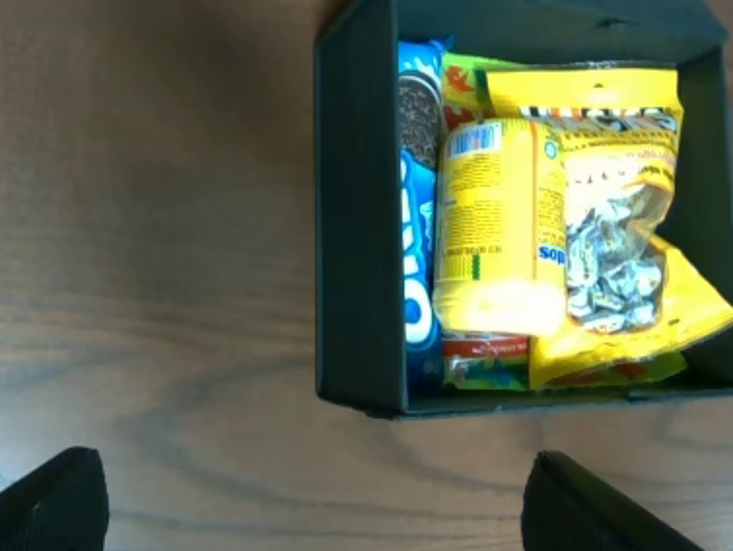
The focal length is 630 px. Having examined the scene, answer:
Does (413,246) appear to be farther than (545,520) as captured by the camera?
Yes

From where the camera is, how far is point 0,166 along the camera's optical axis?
25.7 cm

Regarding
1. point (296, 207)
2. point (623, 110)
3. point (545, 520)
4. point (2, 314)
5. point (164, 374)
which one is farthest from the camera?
point (623, 110)

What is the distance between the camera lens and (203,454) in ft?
0.935

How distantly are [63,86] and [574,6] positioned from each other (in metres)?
0.238

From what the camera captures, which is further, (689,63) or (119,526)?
(689,63)

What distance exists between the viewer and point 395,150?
9.87 inches

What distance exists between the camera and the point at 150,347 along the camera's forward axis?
0.914 feet

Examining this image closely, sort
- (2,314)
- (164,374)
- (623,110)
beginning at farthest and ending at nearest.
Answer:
1. (623,110)
2. (164,374)
3. (2,314)

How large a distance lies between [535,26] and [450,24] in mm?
43

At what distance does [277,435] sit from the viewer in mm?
301

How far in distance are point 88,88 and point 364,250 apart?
0.146 meters

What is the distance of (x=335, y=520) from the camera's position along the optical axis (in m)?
0.310

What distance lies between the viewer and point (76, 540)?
0.084 metres

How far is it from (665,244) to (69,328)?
0.969 ft

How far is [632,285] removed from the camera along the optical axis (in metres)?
0.324

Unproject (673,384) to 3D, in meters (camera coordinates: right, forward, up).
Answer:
(0.155, 0.335, -0.055)

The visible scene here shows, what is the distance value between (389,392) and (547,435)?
0.156 meters

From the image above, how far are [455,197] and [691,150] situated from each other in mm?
155

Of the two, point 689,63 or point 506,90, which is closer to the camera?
point 506,90

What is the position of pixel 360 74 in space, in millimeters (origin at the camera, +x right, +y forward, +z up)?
(-3, 280, 89)

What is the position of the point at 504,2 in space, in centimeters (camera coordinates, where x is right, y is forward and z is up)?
(6.2, 28.8, 12.3)

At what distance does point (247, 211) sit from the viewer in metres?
0.303
